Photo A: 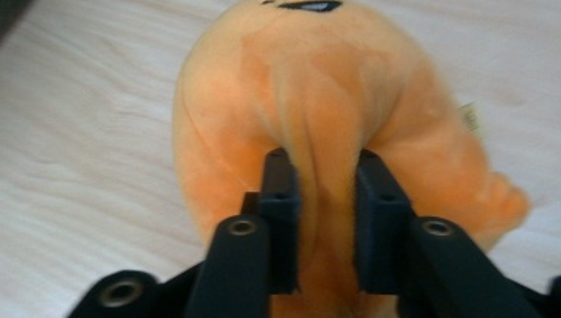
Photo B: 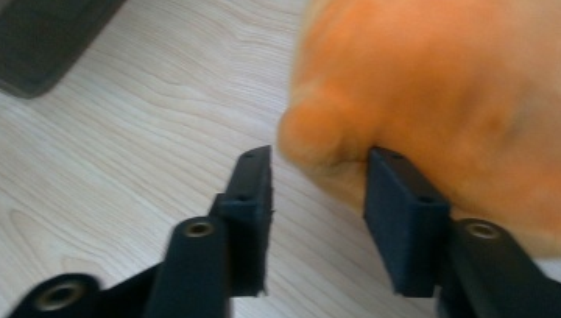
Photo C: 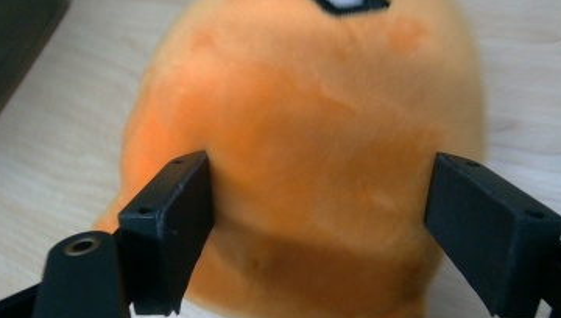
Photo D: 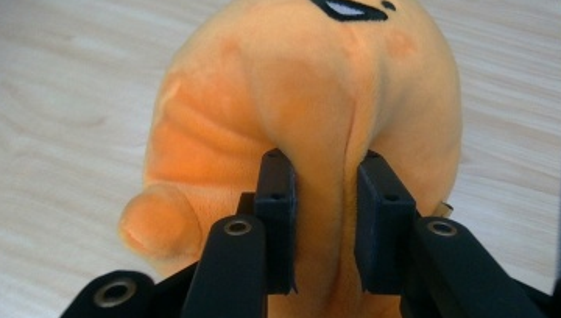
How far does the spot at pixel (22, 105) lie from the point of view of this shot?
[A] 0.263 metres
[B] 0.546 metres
A
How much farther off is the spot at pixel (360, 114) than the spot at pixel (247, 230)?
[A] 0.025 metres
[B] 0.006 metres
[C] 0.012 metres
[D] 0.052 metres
A
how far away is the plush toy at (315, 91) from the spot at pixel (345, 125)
0.013 metres.
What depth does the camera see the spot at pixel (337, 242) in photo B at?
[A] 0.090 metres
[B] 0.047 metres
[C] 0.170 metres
C
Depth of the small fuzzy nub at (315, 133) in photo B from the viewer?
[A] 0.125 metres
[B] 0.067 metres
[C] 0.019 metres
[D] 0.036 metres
A
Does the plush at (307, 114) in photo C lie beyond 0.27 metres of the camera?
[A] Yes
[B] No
B
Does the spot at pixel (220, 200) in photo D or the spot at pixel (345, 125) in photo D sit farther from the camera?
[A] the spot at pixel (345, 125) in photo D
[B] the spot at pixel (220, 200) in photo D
B
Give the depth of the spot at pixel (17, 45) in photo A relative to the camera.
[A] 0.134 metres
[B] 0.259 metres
B
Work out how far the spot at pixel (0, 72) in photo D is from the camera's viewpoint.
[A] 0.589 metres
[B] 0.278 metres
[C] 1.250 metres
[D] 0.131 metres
B
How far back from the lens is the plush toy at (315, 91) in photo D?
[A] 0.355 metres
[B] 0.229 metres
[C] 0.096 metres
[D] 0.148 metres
C
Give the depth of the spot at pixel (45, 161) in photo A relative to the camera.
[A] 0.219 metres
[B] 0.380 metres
A
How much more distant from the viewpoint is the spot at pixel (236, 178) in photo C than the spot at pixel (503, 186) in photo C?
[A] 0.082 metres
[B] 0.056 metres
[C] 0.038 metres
C
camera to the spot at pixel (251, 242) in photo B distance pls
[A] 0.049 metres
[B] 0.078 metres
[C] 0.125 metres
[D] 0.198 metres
B
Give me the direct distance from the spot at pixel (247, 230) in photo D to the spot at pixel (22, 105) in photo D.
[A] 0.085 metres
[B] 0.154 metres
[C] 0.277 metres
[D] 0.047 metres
C
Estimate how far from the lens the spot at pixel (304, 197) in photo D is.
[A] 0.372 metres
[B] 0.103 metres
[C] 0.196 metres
B
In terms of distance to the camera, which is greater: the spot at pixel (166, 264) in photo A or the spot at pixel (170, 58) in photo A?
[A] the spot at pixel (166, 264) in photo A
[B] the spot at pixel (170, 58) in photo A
B
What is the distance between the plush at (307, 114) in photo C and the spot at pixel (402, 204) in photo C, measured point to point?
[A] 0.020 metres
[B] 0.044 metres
B
